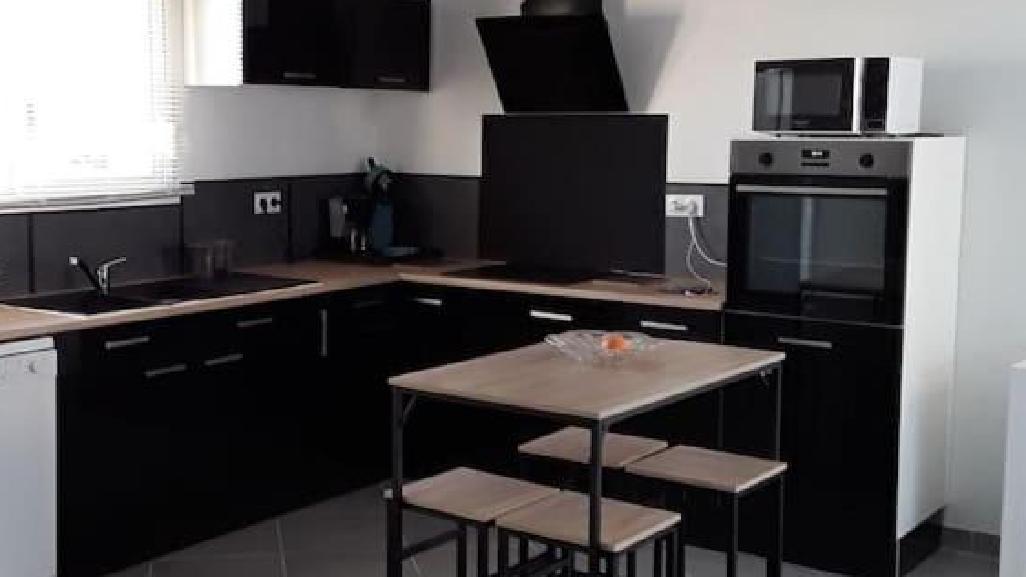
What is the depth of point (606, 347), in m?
3.572
